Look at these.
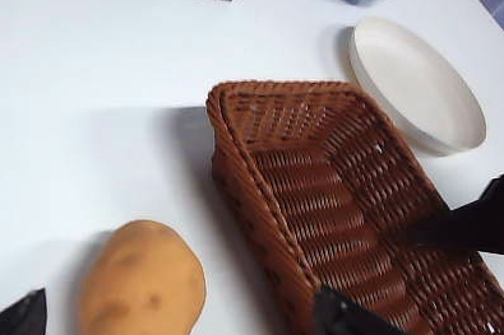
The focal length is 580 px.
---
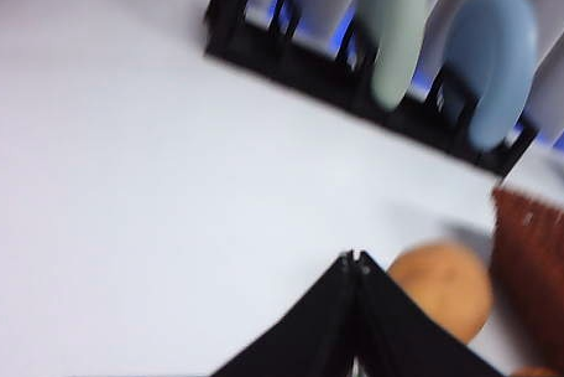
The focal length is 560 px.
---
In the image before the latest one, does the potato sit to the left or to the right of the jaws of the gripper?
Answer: Left
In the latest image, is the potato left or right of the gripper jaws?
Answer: Right
